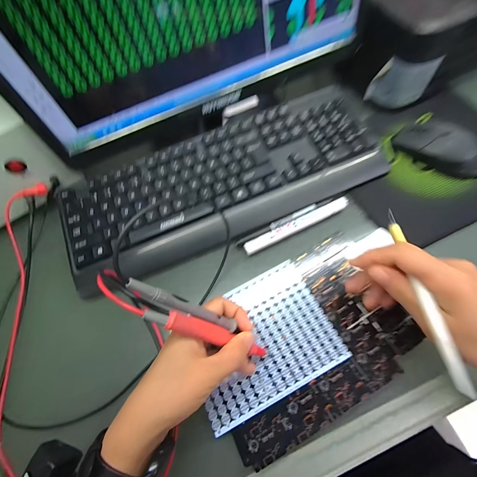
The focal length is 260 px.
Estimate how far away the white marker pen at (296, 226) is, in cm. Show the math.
Edges: (244, 250), (347, 200)
True span across the view ~ 14.9 cm
Span in pixels = sqrt((347 - 244)**2 + (250 - 200)**2) = 114 px
Depth = focal length * true span / span in pixels = 260 * 14.9 / 114 = 34.0 cm
